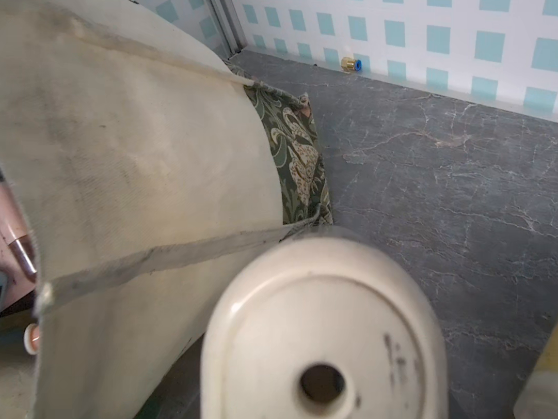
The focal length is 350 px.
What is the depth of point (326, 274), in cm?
6.6
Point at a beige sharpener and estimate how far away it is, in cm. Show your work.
Position in the image: (323, 326)
Opposite edges: (201, 373), (447, 373)
Size in the image = 447 − 201 = 246 px
True size ≈ 4.9 cm
Depth = focal length × true size ÷ size in the image = 350 × 4.9 ÷ 246 = 7.0 cm
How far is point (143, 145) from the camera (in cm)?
16.5
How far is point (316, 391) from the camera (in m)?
0.065
